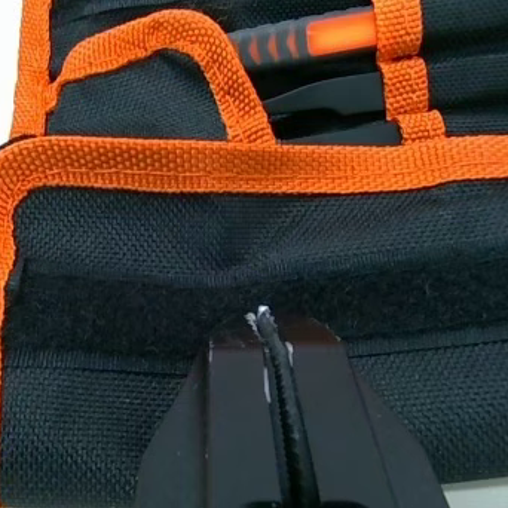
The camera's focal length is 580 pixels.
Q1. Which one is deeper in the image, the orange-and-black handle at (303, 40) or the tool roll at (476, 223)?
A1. the orange-and-black handle

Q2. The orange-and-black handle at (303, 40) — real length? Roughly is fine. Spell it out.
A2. three centimetres

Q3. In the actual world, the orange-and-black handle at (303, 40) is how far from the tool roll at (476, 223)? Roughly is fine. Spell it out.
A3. six centimetres

